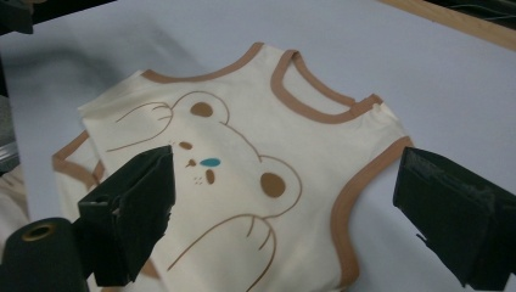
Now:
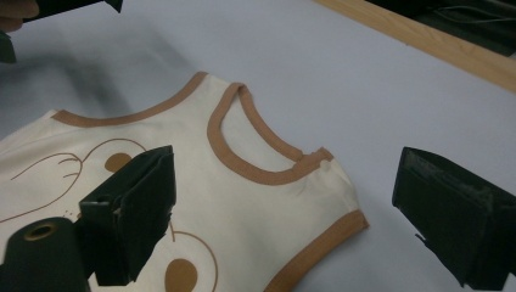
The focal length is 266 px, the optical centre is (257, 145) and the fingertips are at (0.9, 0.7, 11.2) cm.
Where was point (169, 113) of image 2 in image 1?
[236, 74]
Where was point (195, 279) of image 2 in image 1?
[283, 186]
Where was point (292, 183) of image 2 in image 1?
[350, 121]
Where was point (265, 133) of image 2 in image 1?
[320, 87]
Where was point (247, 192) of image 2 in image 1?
[313, 129]
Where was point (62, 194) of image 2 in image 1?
[161, 131]
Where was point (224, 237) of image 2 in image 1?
[300, 159]
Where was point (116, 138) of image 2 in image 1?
[196, 90]
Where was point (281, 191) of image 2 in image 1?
[342, 127]
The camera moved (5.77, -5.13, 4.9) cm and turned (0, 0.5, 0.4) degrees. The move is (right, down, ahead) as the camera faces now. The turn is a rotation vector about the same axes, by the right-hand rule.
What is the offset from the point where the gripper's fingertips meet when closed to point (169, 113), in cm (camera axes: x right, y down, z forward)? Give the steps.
Match in image 1: (236, 74)
Lens distortion: small
Without the rotation = (236, 74) rotated by (0, -0.5, -0.4) degrees = (233, 74)
Parallax in x = 233 - 169 = 64 px
Pixels from centre = 233 - 257 = -24 px
Depth = (focal length · move right - pixels from centre · move ahead) / parallax = (266 · 5.77 - (-24) · 4.9) / 64 = (1534.82 - (-117.6)) / 64 = 1652.42 / 64 = 25.8 cm
Right of the camera = (x - centre x) · depth / focal length = (169 - 257) · 25.8 / 266 = -8.5 cm
Down from the camera = (y - centre y) · depth / focal length = (113 - 145) · 25.8 / 266 = -3.1 cm
From the fingertips = (right, down, depth) - fingertips = (-8.5, -3.1, 25.8) - (0.9, 0.7, 11.2) = (-9.4, -3.8, 14.6) cm
Is that point where the fingertips would close? no
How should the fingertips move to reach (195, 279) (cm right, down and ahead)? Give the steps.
Match in image 1: (283, 186)
Lens distortion: small
Without the rotation = (283, 186) rotated by (0, -0.5, -0.4) degrees = (281, 186)
Parallax in y = 186 - 279 = -93 px
Pixels from centre = 186 - 145 = 41 px
Depth = (focal length · move down - pixels from centre · move ahead) / parallax = (266 · (-5.13) - 41 · 4.9) / (-93) = (-1364.58 - 200.9) / (-93) = -1565.48 / (-93) = 16.8 cm
Right of the camera = (x - centre x) · depth / focal length = (195 - 257) · 16.8 / 266 = -3.9 cm
Down from the camera = (y - centre y) · depth / focal length = (279 - 145) · 16.8 / 266 = 8.5 cm
From the fingertips = (right, down, depth) - fingertips = (-3.9, 8.5, 16.8) - (0.9, 0.7, 11.2) = (-4.8, 7.8, 5.6) cm
Is that point where the fingertips would close? no
